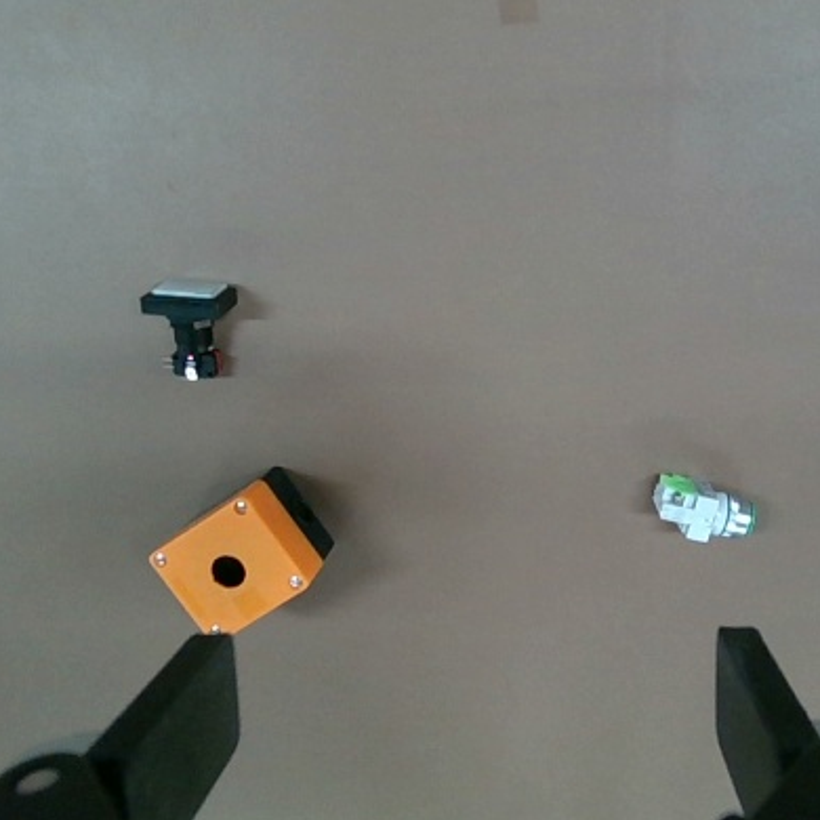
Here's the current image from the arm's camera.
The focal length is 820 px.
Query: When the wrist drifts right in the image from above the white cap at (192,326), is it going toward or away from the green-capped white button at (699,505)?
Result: toward
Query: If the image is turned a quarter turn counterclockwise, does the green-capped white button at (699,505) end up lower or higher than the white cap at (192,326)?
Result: higher
